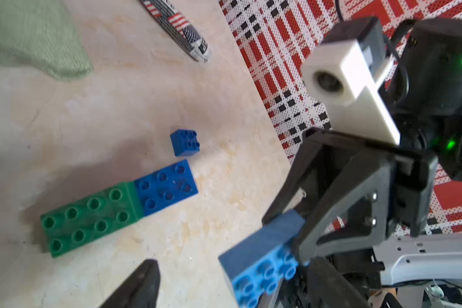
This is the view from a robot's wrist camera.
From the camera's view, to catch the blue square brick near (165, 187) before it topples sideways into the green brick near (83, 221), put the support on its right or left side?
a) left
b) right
a
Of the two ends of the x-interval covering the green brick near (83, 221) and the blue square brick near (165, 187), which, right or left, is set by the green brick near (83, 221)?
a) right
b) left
b
